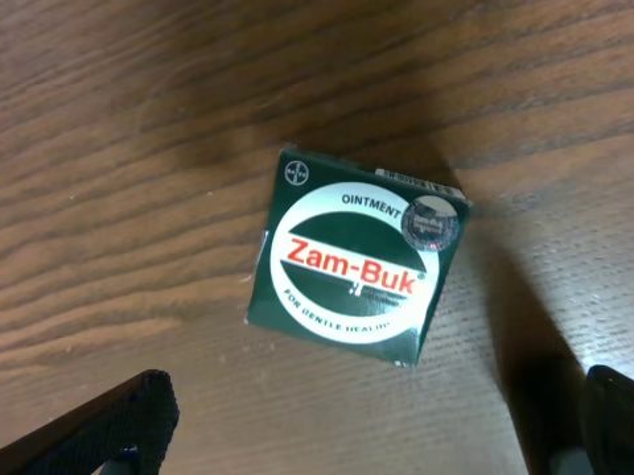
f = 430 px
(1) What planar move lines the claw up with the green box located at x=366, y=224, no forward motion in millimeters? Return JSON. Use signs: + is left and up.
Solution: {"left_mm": 0, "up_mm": 16}
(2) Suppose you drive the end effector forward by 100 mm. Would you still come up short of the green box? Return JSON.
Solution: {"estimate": false}
